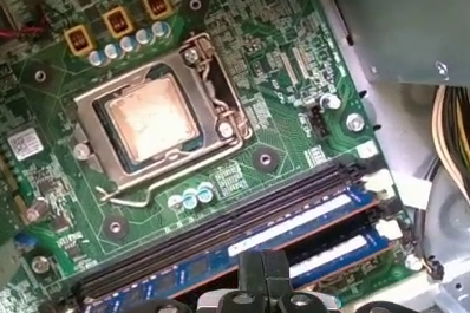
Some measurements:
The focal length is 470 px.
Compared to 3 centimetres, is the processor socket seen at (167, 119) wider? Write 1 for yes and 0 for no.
1

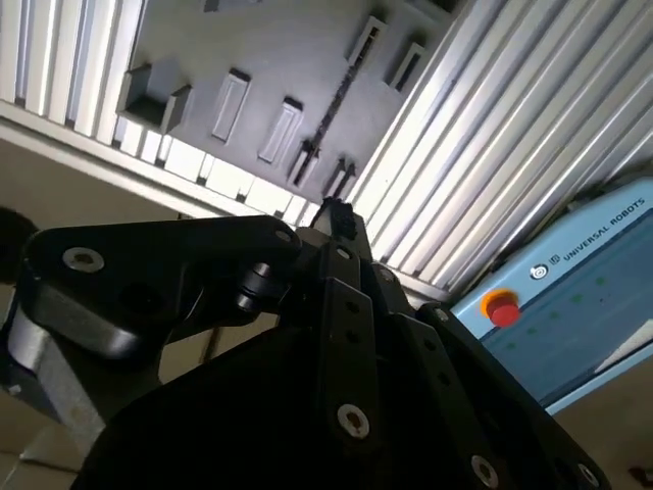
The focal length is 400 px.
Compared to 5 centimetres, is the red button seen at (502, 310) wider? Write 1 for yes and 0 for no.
0

